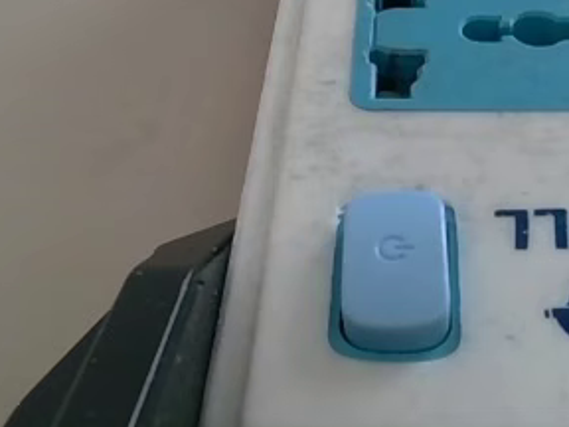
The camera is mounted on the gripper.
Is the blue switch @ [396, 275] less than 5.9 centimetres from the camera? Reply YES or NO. NO
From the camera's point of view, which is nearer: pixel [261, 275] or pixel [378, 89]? pixel [261, 275]
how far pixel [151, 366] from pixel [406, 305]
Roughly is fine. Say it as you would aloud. two centimetres
